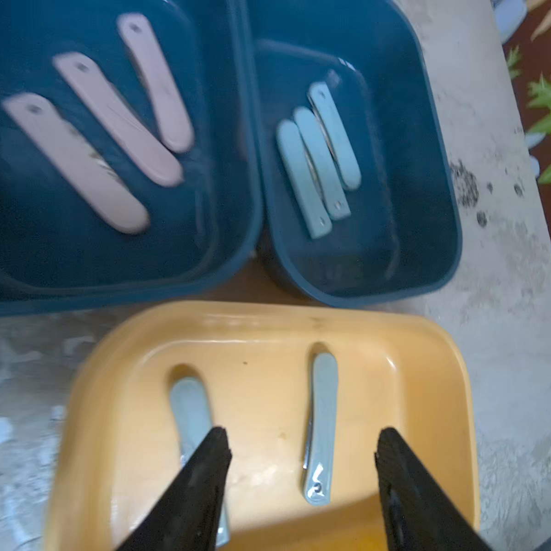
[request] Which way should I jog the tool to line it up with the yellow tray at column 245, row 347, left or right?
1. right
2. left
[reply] 2
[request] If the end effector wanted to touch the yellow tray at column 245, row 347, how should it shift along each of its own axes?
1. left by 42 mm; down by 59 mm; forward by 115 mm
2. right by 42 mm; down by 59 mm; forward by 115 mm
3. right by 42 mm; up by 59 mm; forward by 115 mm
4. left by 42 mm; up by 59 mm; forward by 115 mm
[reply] 1
